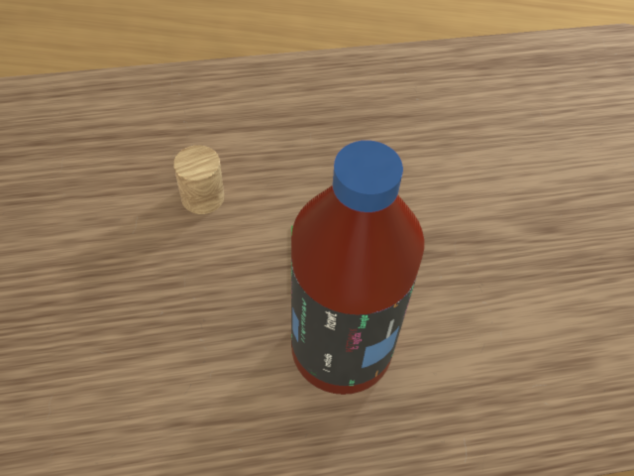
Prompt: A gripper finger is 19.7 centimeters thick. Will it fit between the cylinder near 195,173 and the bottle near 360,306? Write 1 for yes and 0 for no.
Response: 0

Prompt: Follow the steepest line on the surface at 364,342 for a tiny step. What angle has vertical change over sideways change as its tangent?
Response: Approx. 90 degrees.

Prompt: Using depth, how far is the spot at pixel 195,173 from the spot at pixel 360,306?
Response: Approx. 19.3 centimeters.

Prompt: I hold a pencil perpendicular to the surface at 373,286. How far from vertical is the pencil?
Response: Approx. 61 degrees.

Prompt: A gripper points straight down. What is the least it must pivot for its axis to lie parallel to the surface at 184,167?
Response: Approx. 90 degrees.

